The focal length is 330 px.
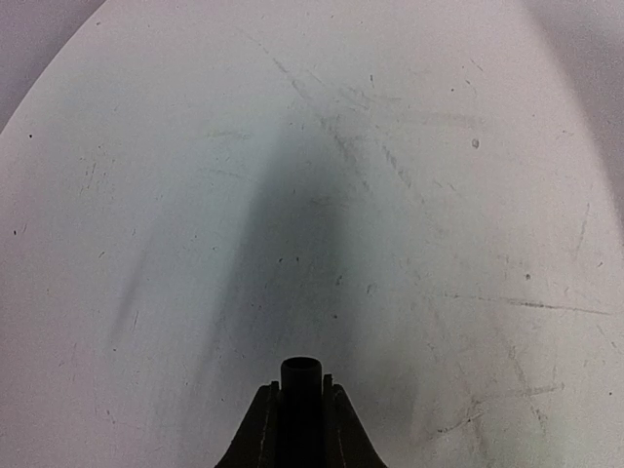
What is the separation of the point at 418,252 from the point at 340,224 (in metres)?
0.03

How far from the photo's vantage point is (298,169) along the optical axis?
0.14 m

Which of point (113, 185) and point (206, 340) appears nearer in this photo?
point (206, 340)

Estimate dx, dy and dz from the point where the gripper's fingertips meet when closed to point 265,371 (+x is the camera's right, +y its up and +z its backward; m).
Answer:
(-0.014, 0.000, -0.019)

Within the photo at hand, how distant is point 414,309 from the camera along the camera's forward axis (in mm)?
116

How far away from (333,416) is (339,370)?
4.1 cm

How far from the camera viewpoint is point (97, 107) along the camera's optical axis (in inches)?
7.00

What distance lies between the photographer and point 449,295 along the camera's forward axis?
4.56 inches

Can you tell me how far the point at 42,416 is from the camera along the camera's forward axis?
10.9cm

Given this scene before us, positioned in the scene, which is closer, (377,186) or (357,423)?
(357,423)

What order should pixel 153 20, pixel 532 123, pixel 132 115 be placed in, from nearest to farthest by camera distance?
pixel 532 123 < pixel 132 115 < pixel 153 20

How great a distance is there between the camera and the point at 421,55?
0.16 meters

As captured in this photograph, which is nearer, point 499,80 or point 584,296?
point 584,296

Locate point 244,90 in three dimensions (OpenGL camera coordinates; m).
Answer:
(-0.032, 0.073, -0.165)

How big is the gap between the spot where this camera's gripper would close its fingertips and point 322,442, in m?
0.03

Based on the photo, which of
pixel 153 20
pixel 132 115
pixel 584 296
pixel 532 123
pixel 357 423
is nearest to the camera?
pixel 357 423

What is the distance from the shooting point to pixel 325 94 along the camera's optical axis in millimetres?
158

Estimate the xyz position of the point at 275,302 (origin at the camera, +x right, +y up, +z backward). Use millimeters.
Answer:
(-11, -28, -122)

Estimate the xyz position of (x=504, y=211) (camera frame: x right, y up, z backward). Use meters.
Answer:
(0.087, 0.007, -0.126)

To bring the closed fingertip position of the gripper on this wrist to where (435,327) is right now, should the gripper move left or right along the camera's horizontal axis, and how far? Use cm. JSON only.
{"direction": "right", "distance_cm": 4.8}

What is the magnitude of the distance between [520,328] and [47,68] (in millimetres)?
384

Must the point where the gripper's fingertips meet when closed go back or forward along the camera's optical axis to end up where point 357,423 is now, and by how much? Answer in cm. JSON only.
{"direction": "back", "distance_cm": 2.6}

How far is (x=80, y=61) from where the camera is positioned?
20.7cm

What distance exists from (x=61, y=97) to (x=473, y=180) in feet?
0.90

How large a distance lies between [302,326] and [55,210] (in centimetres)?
15.1

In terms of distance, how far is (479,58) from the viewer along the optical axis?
16.1 cm

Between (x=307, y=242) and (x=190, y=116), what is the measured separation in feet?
0.31
